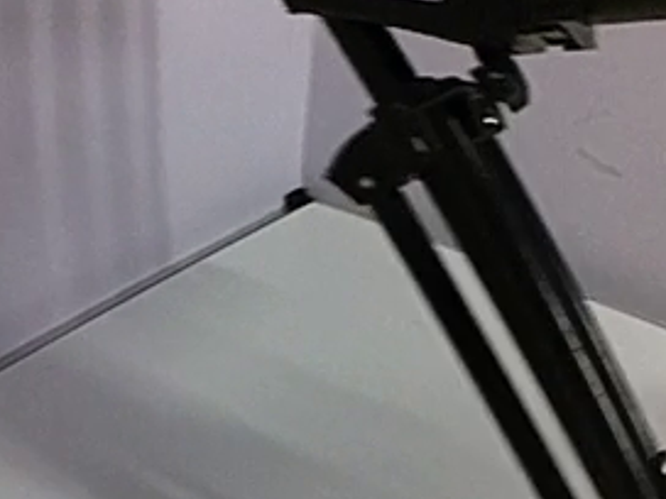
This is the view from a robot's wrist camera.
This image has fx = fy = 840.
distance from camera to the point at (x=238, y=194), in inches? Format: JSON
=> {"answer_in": 31.3}
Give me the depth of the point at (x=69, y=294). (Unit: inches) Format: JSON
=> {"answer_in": 24.9}
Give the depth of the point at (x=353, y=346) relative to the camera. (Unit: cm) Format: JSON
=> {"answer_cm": 61.5}
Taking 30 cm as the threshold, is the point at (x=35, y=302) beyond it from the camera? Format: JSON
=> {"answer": true}
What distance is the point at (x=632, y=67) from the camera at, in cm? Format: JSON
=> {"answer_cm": 66.2}
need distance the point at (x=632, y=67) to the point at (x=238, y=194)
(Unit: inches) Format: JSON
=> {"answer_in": 14.9}
